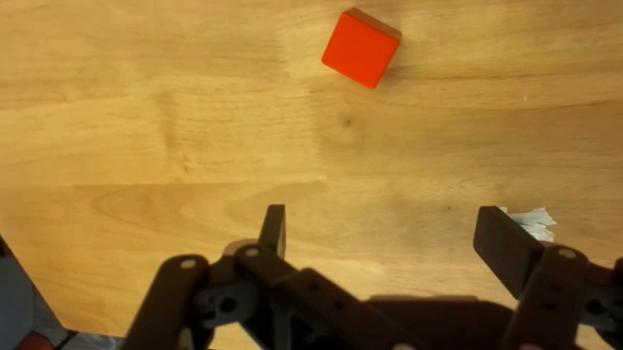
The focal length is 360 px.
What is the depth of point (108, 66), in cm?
26.5
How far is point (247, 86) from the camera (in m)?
0.25
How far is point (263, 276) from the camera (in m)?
0.10
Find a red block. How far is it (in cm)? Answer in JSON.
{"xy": [364, 42], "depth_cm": 18.2}
